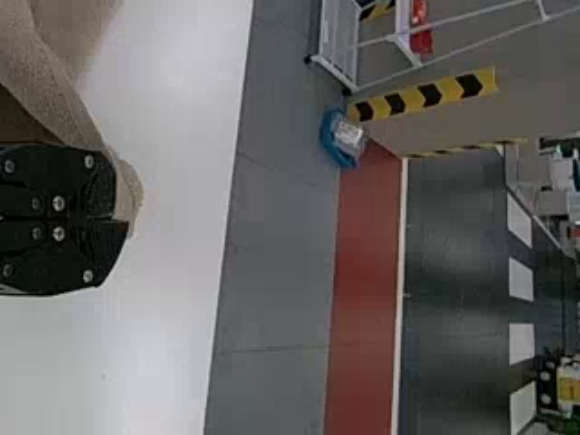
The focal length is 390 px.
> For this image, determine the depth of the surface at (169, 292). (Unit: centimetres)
The depth is 44.6 centimetres.
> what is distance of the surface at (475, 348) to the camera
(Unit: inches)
Roughly 172.4 inches.
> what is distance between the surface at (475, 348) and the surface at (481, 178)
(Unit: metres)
Close to 2.028 metres.
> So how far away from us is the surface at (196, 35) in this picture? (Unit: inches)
19.6 inches or so.
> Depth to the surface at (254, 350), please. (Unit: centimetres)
Roughly 169.7 centimetres.
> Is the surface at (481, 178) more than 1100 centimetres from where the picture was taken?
No
